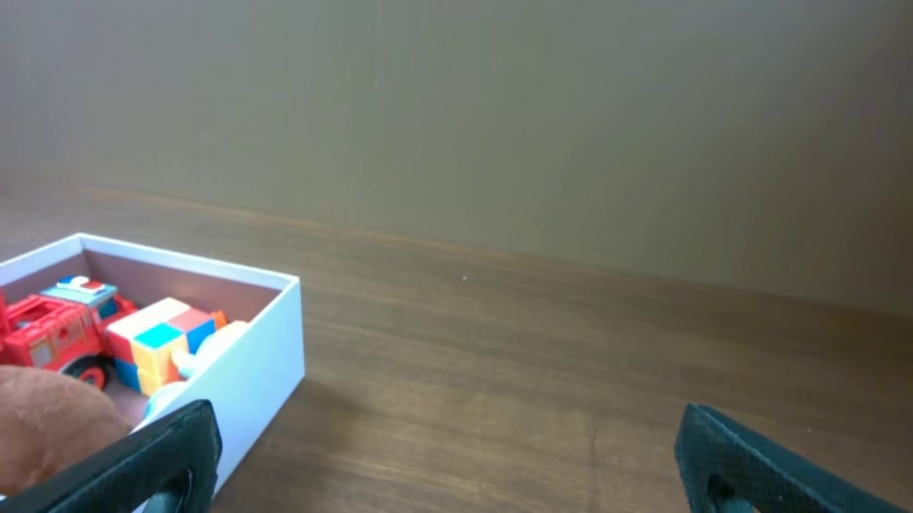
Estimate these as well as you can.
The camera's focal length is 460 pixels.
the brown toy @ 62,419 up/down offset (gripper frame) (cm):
down by 9.4
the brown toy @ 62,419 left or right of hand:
left
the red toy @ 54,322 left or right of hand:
left
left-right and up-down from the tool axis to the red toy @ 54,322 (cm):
left by 25.4; down by 8.9
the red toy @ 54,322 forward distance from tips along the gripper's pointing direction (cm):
17.4
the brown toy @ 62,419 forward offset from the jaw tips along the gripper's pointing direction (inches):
3.8
